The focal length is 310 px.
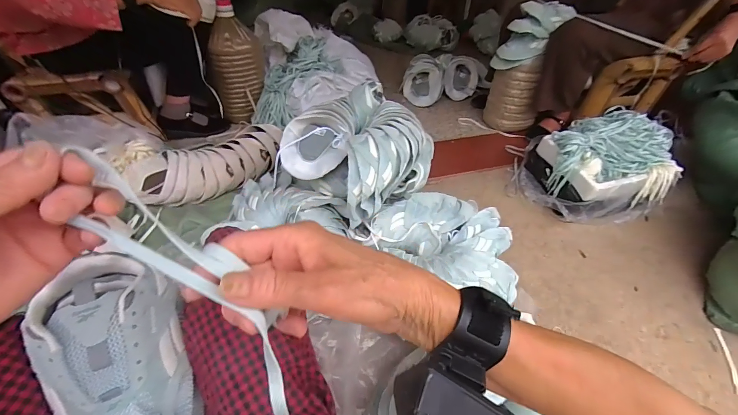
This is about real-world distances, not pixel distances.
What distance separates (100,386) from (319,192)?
1.984 feet

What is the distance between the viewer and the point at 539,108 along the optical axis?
1.19m

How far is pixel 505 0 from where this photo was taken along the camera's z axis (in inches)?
77.88

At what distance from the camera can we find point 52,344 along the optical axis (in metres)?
0.28

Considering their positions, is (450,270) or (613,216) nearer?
(450,270)

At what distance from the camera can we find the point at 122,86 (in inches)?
36.19

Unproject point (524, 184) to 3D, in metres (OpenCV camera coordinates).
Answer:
(0.549, -0.083, 1.109)

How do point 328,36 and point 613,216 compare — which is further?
point 328,36

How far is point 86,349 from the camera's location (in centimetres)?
28.5

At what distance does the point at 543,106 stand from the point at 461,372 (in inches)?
49.74

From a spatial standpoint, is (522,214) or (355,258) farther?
(522,214)

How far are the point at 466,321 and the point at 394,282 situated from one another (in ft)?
0.17

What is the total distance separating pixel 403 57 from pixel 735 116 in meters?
1.60

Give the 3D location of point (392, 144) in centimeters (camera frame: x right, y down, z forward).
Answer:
(5.4, -14.8, 73.5)

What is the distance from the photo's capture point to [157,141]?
0.98m

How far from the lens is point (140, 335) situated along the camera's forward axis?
0.30 metres

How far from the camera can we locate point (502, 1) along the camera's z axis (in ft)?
6.57

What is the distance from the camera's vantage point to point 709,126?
3.396 ft

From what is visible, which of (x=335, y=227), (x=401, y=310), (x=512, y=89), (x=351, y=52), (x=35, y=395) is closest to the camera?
(x=401, y=310)

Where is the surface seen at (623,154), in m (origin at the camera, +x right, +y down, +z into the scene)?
(0.795, -0.167, 0.978)

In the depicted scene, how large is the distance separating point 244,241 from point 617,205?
1.14m

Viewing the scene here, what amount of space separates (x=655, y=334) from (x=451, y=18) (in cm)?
234.3

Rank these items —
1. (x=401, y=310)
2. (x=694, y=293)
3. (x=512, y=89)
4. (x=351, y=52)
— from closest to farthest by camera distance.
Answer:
1. (x=401, y=310)
2. (x=694, y=293)
3. (x=512, y=89)
4. (x=351, y=52)
